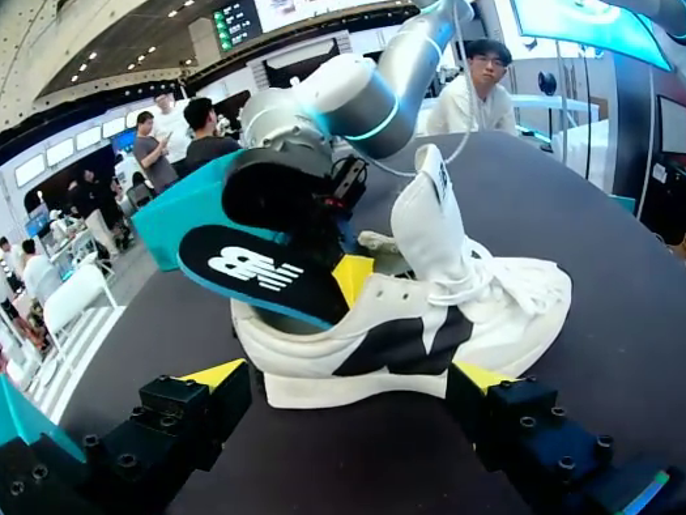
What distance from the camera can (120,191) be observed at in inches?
160.90

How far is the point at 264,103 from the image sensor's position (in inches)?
12.30

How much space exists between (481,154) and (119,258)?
16.353ft

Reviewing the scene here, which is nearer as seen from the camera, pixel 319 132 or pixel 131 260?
pixel 319 132

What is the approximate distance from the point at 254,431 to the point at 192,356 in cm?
14.5

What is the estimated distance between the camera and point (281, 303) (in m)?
0.148

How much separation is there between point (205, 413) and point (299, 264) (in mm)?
130

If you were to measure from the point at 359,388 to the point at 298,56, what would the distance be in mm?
7933

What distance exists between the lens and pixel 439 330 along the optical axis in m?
0.162

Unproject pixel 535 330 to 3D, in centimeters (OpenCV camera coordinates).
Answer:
(12.8, 4.8, 14.8)

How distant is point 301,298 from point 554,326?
0.172m

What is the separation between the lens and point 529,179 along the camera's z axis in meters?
0.452

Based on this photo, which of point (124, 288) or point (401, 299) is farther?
point (124, 288)

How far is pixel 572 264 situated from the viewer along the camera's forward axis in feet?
0.823

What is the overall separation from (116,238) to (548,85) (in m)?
6.864

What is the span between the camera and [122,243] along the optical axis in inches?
147.03

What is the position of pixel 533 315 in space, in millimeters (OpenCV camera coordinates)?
(125, 38, 148)

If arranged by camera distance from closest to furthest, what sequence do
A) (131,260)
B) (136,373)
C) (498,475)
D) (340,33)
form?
(498,475) < (136,373) < (131,260) < (340,33)

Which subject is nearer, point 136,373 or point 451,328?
point 451,328

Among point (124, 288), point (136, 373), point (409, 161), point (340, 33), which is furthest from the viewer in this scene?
point (340, 33)

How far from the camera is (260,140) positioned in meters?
0.273

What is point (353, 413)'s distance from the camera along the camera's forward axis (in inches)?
7.72

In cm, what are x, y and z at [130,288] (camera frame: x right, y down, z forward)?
(-238.5, 33.4, 240.6)
